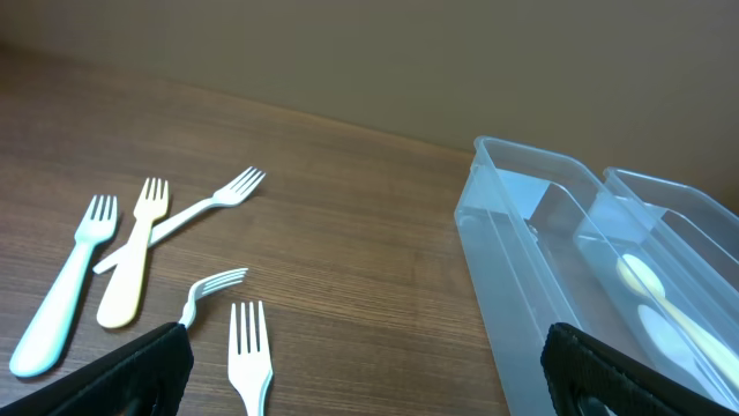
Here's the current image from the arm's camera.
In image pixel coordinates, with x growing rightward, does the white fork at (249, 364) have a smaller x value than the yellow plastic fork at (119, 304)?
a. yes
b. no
b
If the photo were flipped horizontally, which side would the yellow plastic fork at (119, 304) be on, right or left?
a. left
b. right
b
